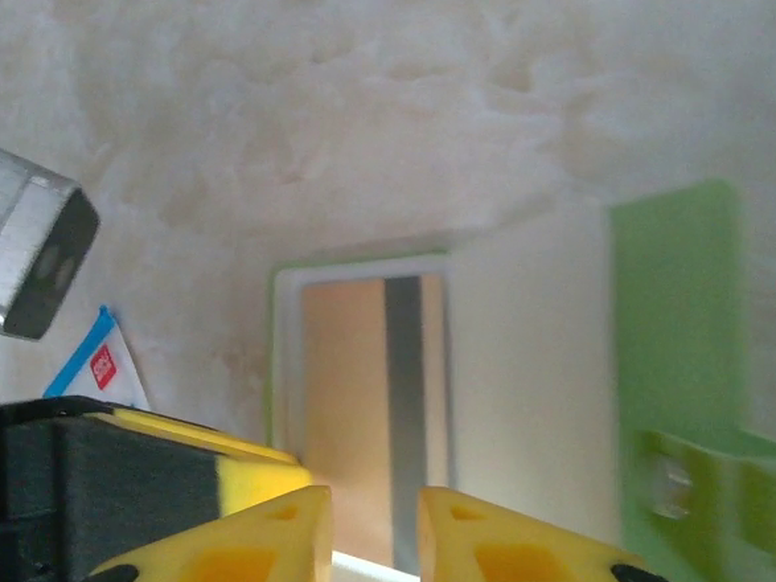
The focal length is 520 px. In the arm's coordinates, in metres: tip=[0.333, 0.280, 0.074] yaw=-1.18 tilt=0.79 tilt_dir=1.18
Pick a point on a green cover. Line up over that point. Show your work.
Green cover: at (721, 536)
Spot straight below the gripper: (507, 455)
Offset right in the image: about 0.050 m
Offset up in the image: about -0.013 m
Image right, in the arm's axes = (cos(yaw), sin(yaw)) = (cos(-1.18), sin(-1.18)) = (0.381, -0.925)
Image up, in the arm's axes = (-sin(yaw), cos(yaw)) = (0.925, 0.381)
Move = offset right * image right + offset up * image up = 0.050 * (0.381, -0.925) + (-0.013) * (0.925, 0.381) = (0.007, -0.051) m
Target = tip + move = (0.333, 0.280) + (0.007, -0.051) = (0.340, 0.229) m
Length of the move = sqrt(0.007^2 + (-0.051)^2) = 0.051 m
Lined up already (within 0.02 m)? 0.051 >= 0.02, so no
